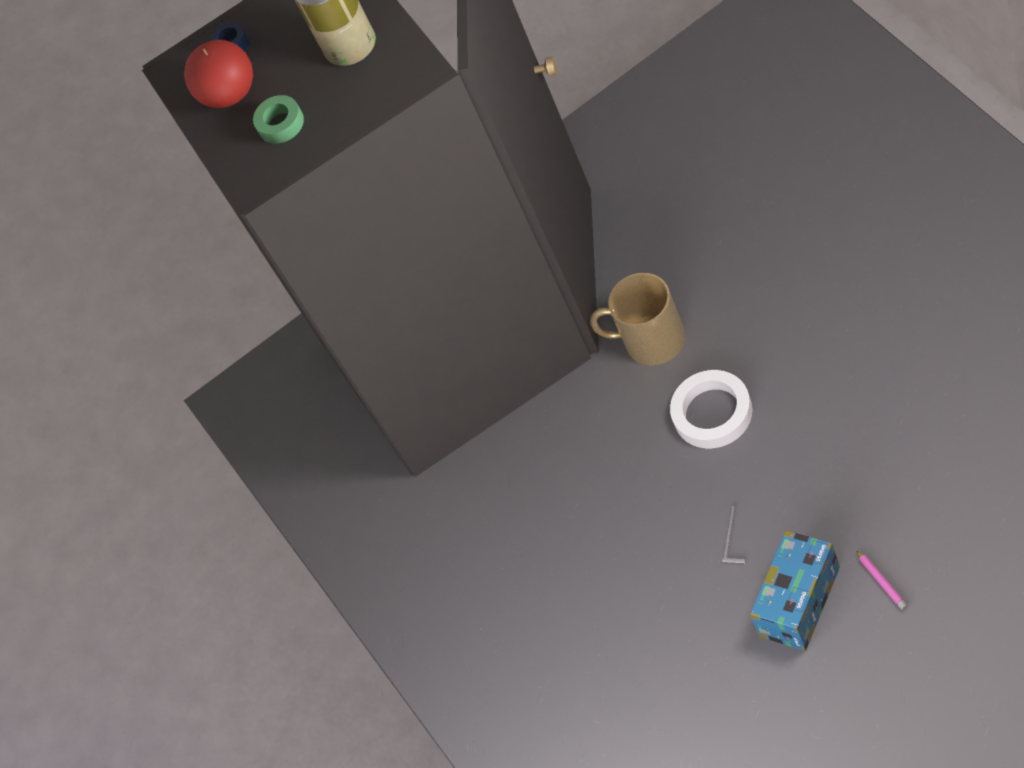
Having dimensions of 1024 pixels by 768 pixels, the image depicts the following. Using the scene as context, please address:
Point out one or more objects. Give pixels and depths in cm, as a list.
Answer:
- pen (882, 581): 282.0 cm

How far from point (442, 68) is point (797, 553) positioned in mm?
765

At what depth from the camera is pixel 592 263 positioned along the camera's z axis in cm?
318.7

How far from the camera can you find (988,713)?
2.70 metres

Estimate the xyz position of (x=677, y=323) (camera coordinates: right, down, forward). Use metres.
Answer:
(0.230, -0.084, 3.057)

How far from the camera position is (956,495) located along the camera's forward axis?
2864 millimetres

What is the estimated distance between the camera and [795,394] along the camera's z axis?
3.00 metres

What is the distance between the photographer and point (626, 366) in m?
3.10

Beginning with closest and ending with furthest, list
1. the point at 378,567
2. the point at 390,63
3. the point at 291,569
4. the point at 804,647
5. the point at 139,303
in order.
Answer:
1. the point at 390,63
2. the point at 804,647
3. the point at 378,567
4. the point at 291,569
5. the point at 139,303

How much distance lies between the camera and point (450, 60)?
4.51 m

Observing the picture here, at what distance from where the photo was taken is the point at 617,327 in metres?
3.05

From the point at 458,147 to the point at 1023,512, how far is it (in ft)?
2.84

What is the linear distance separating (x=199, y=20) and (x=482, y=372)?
6.625 ft

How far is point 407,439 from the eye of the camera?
3032mm

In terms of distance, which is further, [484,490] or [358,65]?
[484,490]

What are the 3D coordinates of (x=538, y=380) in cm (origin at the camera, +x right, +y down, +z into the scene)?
(3.7, -0.5, 309.6)

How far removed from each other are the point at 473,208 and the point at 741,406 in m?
0.49

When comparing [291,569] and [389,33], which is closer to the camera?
[389,33]
